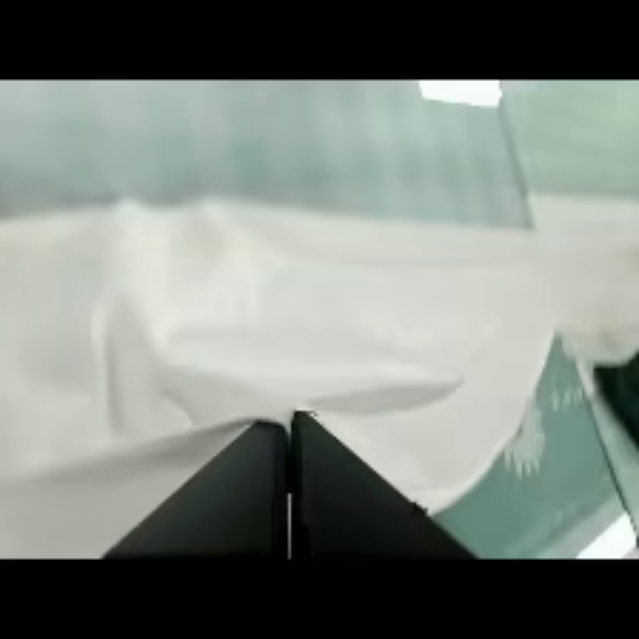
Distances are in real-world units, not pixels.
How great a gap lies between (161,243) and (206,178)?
0.072 meters

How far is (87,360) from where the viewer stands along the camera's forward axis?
43.4cm

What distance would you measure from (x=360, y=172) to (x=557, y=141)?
0.449 meters

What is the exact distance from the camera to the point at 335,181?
24.77 inches

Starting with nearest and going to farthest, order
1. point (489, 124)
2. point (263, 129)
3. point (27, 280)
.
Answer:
point (27, 280)
point (263, 129)
point (489, 124)

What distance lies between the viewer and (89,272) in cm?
45.0

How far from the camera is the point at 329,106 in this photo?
0.638 meters

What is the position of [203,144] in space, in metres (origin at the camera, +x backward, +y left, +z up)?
(-0.528, 0.072, 0.144)

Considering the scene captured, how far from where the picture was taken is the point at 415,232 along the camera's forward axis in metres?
0.684

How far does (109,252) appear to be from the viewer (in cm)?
46.2

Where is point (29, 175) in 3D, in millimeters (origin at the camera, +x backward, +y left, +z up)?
(-432, 169, 98)

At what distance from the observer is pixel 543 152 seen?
36.39 inches

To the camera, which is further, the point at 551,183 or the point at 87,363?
the point at 551,183

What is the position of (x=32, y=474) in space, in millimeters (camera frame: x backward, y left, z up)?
(-393, 152, -83)

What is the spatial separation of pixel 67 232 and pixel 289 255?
0.188 meters

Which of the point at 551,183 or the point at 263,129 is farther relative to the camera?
the point at 551,183

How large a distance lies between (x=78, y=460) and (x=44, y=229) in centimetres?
14.8

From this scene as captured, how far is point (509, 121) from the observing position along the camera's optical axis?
2.900 feet

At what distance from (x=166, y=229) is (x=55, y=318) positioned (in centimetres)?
11.0

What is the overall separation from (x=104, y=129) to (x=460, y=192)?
430 millimetres

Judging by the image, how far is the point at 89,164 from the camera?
460 millimetres

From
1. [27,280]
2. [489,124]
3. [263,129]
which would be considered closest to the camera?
[27,280]

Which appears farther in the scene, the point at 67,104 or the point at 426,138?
the point at 426,138
